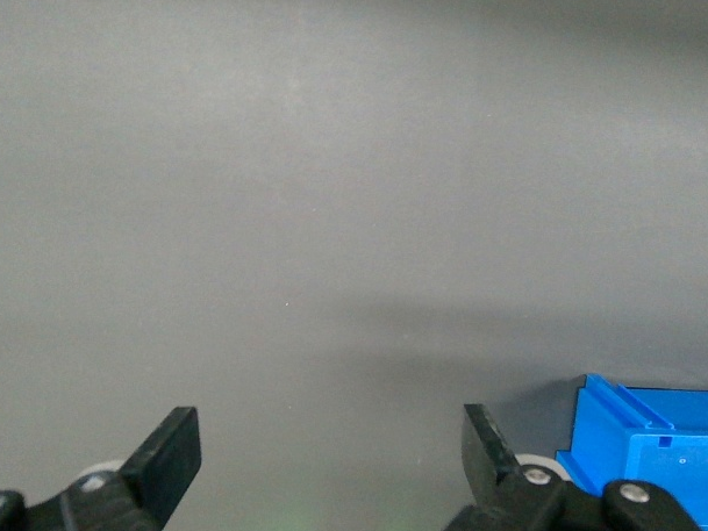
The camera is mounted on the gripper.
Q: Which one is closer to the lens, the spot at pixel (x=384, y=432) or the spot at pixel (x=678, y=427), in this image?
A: The spot at pixel (x=678, y=427)
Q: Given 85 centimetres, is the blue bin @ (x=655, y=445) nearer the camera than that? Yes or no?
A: Yes
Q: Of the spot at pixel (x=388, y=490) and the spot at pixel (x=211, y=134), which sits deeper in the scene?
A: The spot at pixel (x=388, y=490)
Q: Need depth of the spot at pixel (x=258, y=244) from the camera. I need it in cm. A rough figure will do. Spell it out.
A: Fifty-seven centimetres
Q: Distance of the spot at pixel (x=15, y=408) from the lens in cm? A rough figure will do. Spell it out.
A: Sixty-two centimetres
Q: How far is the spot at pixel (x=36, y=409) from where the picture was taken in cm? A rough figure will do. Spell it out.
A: Sixty-two centimetres
